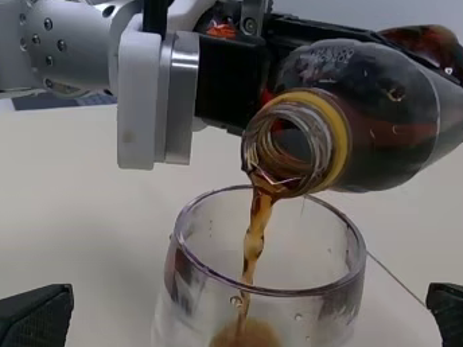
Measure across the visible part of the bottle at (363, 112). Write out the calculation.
Physical size ≈ 5.1 cm
Opposite edges: (352, 40), (375, 190)
Size in the image = sqrt((375 - 352)^2 + (190 - 40)^2) = 152 px
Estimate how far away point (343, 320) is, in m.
0.159
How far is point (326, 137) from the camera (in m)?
0.160
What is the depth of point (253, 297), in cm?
14.5
